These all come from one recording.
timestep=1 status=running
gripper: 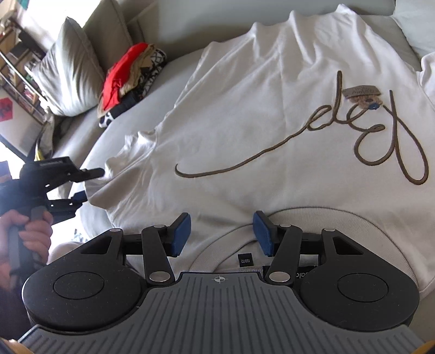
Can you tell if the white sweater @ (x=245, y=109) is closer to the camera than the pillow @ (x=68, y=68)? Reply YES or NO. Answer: YES.
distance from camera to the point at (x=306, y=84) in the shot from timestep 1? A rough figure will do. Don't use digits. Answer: Twenty centimetres.
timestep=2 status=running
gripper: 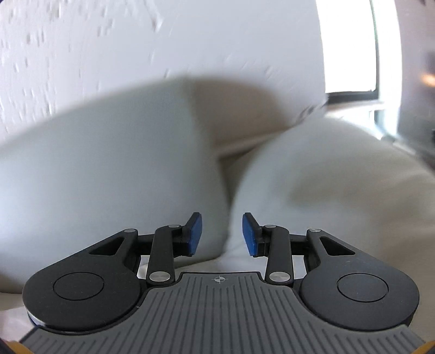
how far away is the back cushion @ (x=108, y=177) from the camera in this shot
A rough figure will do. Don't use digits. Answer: Eighteen centimetres.
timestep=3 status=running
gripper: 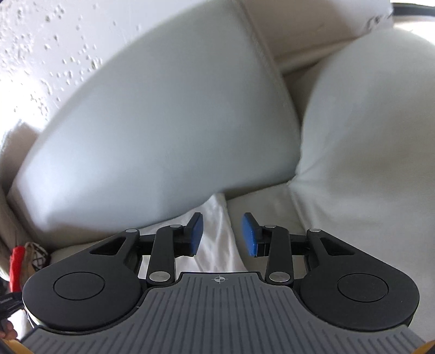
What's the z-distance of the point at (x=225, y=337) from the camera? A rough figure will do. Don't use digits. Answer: Four centimetres.
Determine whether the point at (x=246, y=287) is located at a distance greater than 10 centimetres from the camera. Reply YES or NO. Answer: NO.
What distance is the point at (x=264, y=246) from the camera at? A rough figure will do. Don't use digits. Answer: Nine centimetres.
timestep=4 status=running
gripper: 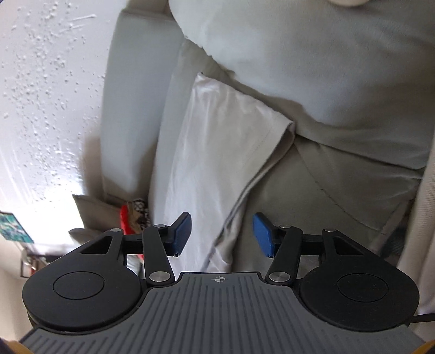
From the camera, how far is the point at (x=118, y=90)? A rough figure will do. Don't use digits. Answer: Fifty-one centimetres.
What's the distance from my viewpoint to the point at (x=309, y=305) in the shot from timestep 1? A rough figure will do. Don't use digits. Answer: Four centimetres.
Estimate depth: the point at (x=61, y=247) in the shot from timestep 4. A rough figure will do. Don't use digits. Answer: One hundred thirty-seven centimetres.
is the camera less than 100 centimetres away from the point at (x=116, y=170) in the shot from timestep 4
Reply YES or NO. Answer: YES.
